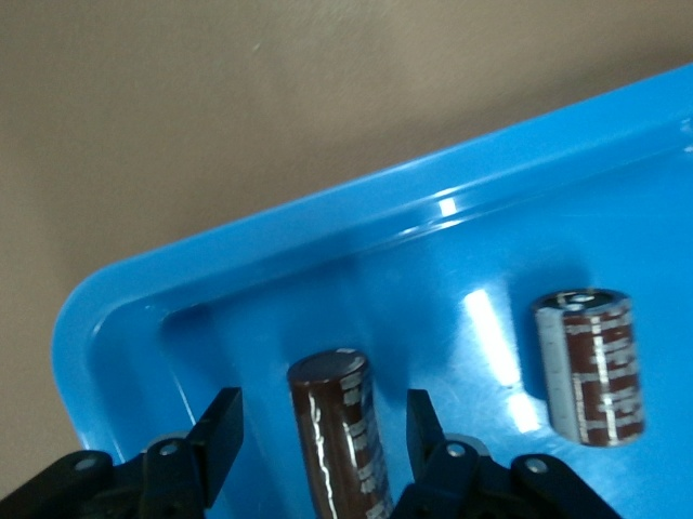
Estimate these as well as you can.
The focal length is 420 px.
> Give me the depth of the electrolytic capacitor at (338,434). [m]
0.138
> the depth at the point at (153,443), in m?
0.115
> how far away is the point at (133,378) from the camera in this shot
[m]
0.155
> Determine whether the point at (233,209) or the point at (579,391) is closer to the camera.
point at (579,391)
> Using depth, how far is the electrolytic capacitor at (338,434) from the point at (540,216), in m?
0.104
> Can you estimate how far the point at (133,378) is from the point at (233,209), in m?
0.074
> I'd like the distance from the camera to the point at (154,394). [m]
0.161
